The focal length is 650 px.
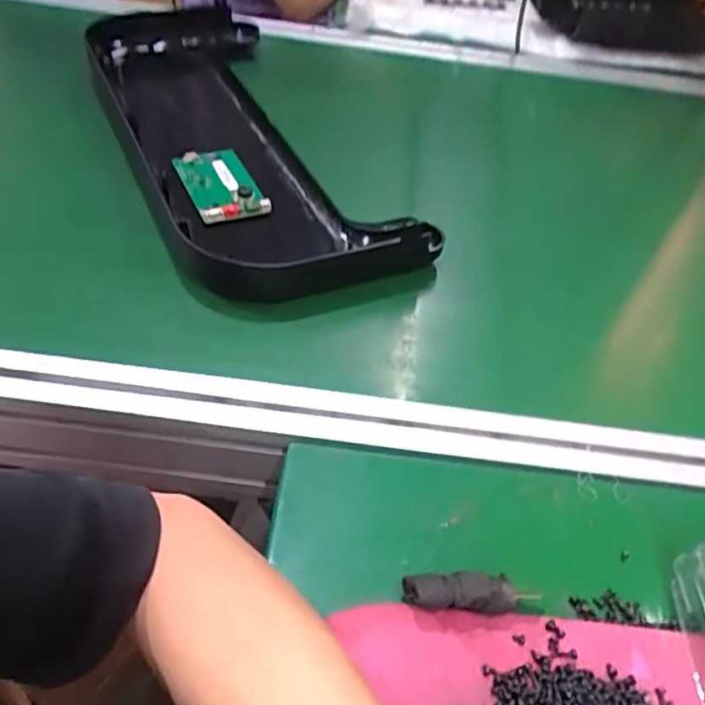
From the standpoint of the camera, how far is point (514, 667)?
32.0 centimetres

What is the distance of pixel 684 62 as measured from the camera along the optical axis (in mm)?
869

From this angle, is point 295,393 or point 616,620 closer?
point 616,620

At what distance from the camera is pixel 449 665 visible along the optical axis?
319 millimetres

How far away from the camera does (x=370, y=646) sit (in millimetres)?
322

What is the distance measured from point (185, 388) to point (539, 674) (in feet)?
0.906

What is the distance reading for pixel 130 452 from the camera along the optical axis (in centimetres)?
45.3

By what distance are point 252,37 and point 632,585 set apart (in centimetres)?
71.2

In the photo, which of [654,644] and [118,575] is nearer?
[118,575]

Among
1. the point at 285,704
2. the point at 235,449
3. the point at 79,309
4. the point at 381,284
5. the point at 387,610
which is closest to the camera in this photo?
the point at 285,704

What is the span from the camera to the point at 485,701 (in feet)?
1.009

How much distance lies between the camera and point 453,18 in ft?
2.829

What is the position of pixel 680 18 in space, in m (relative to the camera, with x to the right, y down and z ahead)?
(0.435, -0.443, 0.875)

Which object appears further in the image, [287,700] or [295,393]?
[295,393]

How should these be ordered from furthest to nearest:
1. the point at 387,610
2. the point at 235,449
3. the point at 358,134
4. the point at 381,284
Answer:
the point at 358,134 → the point at 381,284 → the point at 235,449 → the point at 387,610

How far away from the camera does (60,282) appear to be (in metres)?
0.648

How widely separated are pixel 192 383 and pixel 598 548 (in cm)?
27.8

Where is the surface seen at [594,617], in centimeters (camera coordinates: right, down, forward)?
(12.9, 14.2, 34.8)

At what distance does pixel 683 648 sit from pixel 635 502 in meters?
0.087

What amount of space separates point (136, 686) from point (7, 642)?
764 mm

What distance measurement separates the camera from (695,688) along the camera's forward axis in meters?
0.321

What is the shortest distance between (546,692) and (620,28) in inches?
33.71

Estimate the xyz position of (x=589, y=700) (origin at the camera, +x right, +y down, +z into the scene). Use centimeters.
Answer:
(11.2, 16.4, 30.6)
